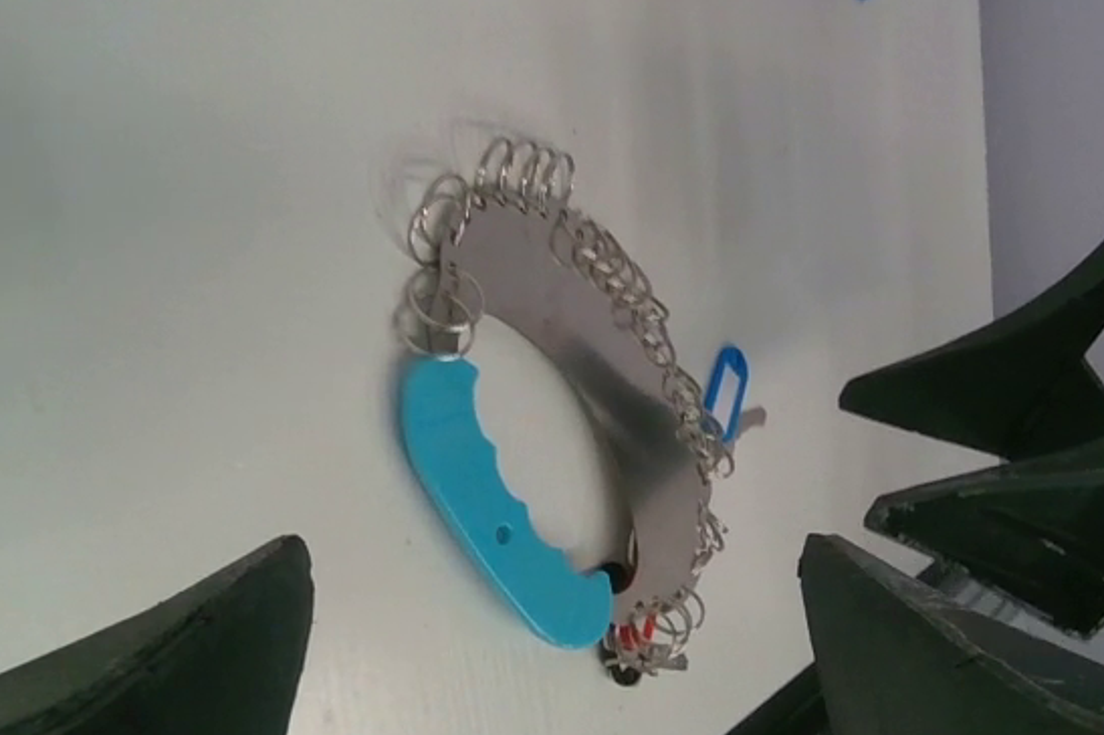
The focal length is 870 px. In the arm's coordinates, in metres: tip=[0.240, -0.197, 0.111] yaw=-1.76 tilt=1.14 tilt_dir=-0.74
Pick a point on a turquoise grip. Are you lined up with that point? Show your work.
Turquoise grip: at (564, 602)
Going straight down, the gripper lands at: (242, 523)
Error right in the picture ≈ 0.107 m
Error up in the picture ≈ -0.031 m
Picture right, in the arm's axes = (cos(yaw), sin(yaw)) = (cos(-1.76), sin(-1.76)) = (-0.188, -0.982)
Picture up, in the arm's axes = (-sin(yaw), cos(yaw)) = (0.982, -0.188)
Move = error right × picture right + error up × picture up = 0.107 × (-0.188, -0.982) + (-0.031) × (0.982, -0.188) = (-0.051, -0.099) m
Goal = tip + move = (0.240, -0.197) + (-0.051, -0.099) = (0.189, -0.296) m
Length of the move = √((-0.051)² + (-0.099)²) = 0.111 m
Lined up (within 0.02 m)? 0.111 ≥ 0.02, so no
